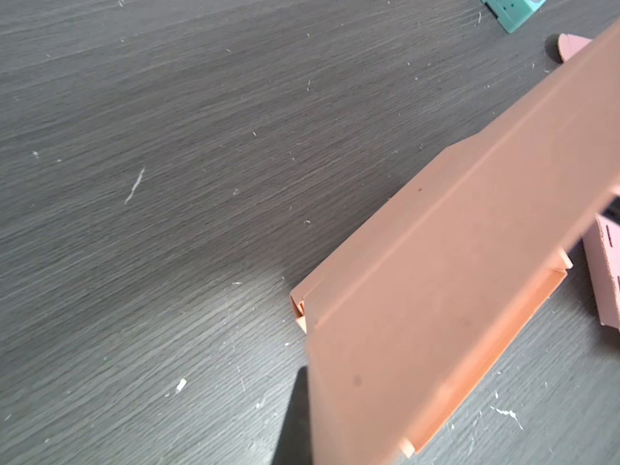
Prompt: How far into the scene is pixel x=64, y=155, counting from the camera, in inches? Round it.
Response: 8

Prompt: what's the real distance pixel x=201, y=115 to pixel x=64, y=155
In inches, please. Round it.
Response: 3

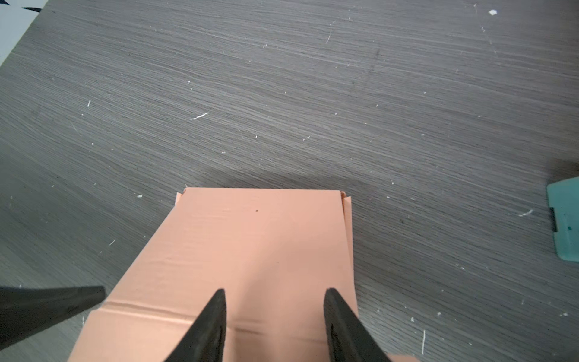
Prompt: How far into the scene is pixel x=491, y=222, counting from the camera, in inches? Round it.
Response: 7

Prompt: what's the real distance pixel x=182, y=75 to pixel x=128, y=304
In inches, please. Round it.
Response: 11

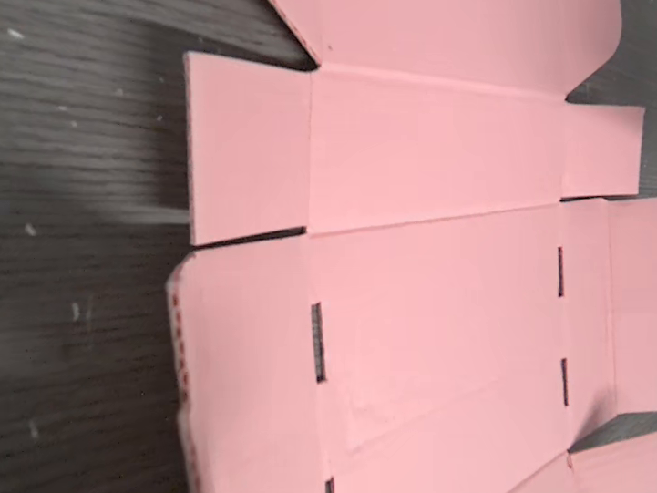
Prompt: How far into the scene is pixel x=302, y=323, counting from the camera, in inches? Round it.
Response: 6

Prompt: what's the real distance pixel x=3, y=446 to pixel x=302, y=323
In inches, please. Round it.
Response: 3

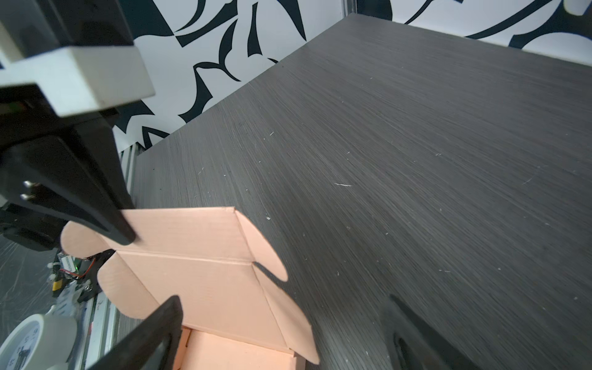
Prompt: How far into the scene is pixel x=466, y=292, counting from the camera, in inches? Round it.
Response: 7

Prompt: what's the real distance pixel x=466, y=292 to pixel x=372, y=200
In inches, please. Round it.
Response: 5

